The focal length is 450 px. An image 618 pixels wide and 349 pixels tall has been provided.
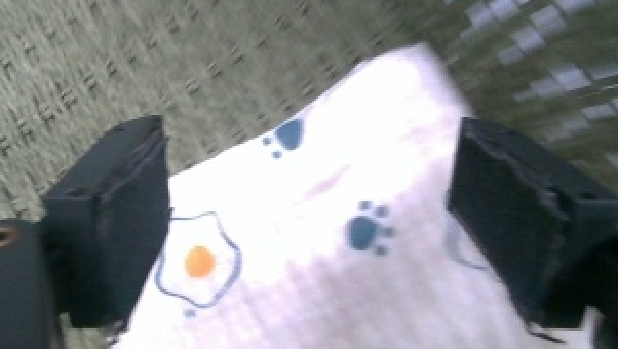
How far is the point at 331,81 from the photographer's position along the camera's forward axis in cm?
16.6

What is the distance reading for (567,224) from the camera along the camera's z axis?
7.1cm

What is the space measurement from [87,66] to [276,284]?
11.0cm

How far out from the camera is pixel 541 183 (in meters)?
0.08

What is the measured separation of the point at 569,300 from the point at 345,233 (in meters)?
0.09

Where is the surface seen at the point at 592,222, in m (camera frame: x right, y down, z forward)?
(0.043, 0.007, 0.070)

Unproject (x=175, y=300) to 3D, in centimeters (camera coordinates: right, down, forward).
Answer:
(-4.8, 4.5, 15.9)

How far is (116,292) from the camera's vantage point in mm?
75

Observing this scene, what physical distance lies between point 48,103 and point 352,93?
0.12 metres

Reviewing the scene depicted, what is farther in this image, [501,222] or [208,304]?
[208,304]

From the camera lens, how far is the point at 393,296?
0.15 metres

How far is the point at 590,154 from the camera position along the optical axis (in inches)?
5.00

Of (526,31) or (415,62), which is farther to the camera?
(415,62)

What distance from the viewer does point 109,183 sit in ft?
0.25

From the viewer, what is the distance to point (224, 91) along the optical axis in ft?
0.55

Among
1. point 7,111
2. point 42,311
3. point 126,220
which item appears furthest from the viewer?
point 7,111
